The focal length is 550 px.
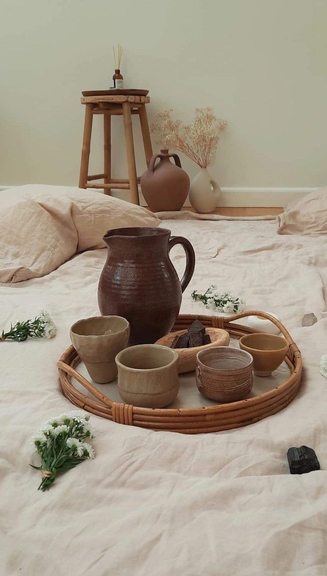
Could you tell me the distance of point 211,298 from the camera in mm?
1412

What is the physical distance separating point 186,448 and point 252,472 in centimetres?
9

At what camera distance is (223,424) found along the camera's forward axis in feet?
2.58

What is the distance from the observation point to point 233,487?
0.69 meters

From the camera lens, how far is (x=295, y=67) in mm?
3296

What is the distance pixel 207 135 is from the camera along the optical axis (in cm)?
333

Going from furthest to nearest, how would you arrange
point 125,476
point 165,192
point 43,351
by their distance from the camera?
point 165,192 → point 43,351 → point 125,476

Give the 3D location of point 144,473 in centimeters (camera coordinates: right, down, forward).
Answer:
(-3, 25, 73)

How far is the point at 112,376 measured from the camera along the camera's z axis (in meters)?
0.89

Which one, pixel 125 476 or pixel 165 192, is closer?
pixel 125 476

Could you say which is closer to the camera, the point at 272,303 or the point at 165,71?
the point at 272,303

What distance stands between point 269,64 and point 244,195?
0.79 metres

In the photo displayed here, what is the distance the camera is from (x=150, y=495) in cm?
69

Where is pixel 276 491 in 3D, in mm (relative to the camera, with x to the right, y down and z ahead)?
(141, 255, 679)

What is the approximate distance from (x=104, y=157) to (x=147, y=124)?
14.1 inches

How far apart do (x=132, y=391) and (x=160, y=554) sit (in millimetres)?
246

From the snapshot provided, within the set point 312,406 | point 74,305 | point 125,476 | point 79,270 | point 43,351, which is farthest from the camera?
point 79,270

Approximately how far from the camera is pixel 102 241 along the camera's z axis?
2.15m

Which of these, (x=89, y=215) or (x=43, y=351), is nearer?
(x=43, y=351)

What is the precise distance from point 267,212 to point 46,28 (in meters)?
1.81

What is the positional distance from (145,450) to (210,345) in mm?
233

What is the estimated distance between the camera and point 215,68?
337cm

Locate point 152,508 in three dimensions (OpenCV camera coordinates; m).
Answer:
(-0.01, 0.26, 0.65)
